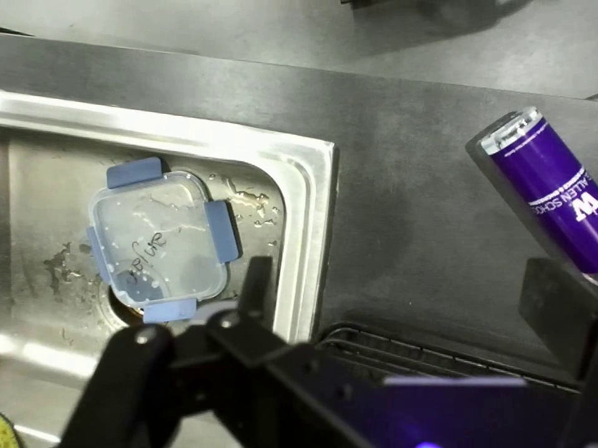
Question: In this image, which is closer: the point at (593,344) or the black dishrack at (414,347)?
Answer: the point at (593,344)

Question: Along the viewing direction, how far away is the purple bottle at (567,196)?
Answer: 33.3 cm

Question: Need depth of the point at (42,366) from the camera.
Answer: 67.7 cm

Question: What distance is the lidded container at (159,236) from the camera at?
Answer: 60.2 cm

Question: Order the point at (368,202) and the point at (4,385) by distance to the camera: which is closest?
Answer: the point at (368,202)

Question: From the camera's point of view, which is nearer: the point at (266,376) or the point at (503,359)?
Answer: the point at (266,376)

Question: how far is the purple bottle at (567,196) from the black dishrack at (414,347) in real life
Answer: 17.0 cm

